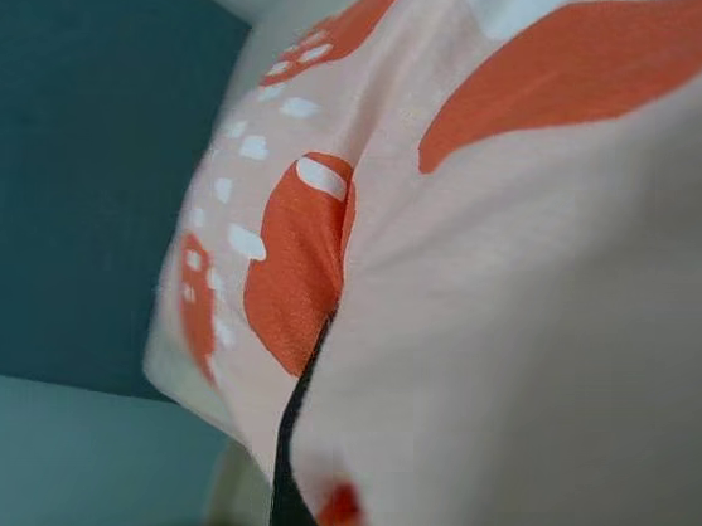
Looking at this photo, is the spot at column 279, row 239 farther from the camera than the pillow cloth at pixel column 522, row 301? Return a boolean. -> True
